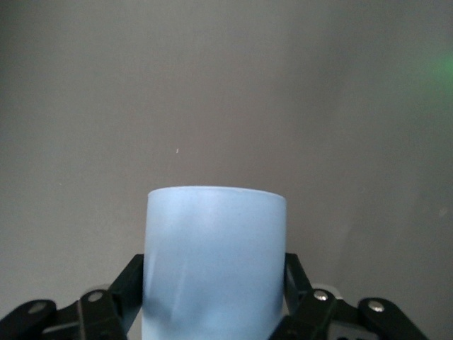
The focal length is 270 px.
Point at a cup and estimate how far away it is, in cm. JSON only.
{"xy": [214, 267], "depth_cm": 10.6}
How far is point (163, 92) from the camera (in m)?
0.455
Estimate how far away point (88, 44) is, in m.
0.435
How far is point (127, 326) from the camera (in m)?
0.121
